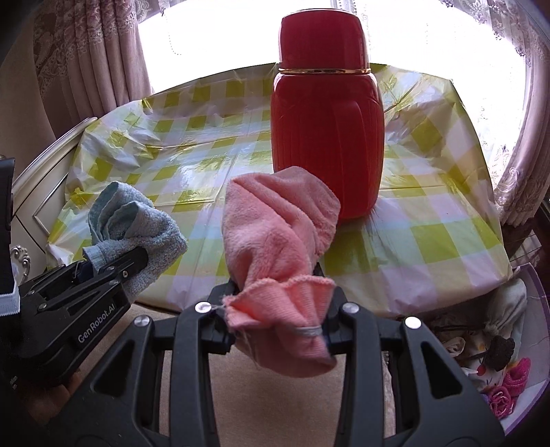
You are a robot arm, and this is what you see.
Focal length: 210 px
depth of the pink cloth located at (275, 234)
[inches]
Maybe 3.7in.
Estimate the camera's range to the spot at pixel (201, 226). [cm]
Roughly 27.3cm from the viewpoint.
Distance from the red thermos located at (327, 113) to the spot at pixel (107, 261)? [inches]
Approximately 8.2in.
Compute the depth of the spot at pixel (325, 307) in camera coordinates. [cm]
Roughly 7.9cm.
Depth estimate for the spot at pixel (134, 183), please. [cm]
Approximately 40.9cm.
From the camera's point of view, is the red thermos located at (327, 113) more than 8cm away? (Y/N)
Y
